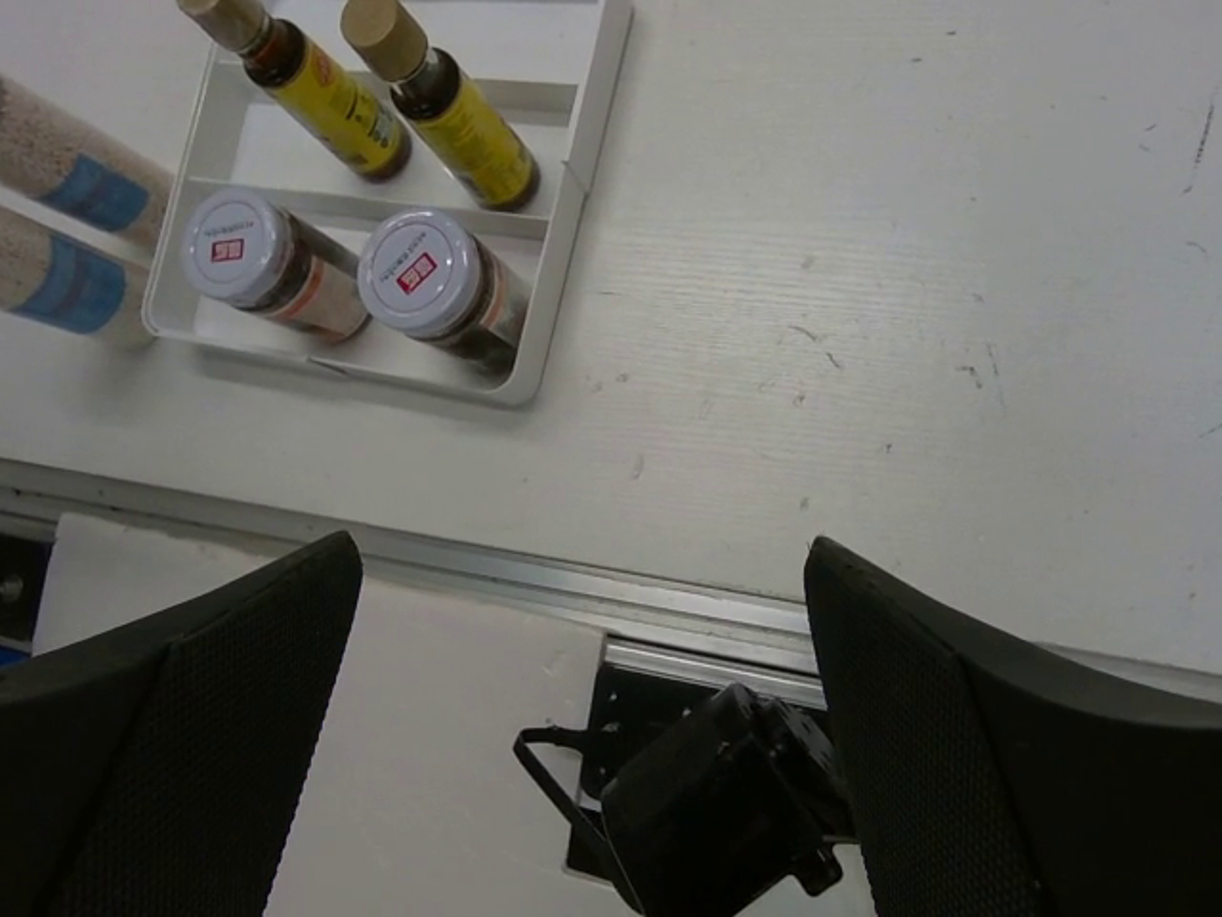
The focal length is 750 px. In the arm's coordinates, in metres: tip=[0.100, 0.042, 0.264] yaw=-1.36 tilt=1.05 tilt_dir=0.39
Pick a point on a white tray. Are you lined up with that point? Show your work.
White tray: at (545, 56)
Spot straight below the gripper: (740, 564)
Gap right in the image: about -0.114 m
Gap up in the image: about 0.310 m
Image right, in the arm's axes = (cos(yaw), sin(yaw)) = (cos(-1.36), sin(-1.36)) = (0.209, -0.978)
Image up, in the arm's axes = (-sin(yaw), cos(yaw)) = (0.978, 0.209)
Move = gap right * image right + gap up * image up = -0.114 * (0.209, -0.978) + 0.310 * (0.978, 0.209) = (0.279, 0.176) m
Target = tip + move = (0.100, 0.042) + (0.279, 0.176) = (0.379, 0.218) m
Length of the move = sqrt(0.279^2 + 0.176^2) = 0.330 m
Lined up (within 0.02 m)? 0.330 >= 0.02, so no
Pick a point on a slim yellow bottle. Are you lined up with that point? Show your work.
Slim yellow bottle: at (294, 71)
Spot straight below the gripper: (740, 564)
Gap right in the image: about -0.209 m
Gap up in the image: about 0.248 m
Image right, in the arm's axes = (cos(yaw), sin(yaw)) = (cos(-1.36), sin(-1.36)) = (0.209, -0.978)
Image up, in the arm's axes = (-sin(yaw), cos(yaw)) = (0.978, 0.209)
Move = gap right * image right + gap up * image up = -0.209 * (0.209, -0.978) + 0.248 * (0.978, 0.209) = (0.199, 0.256) m
Target = tip + move = (0.100, 0.042) + (0.199, 0.256) = (0.299, 0.298) m
Length of the move = sqrt(0.199^2 + 0.256^2) = 0.324 m
Lined up (within 0.02 m)? 0.324 >= 0.02, so no
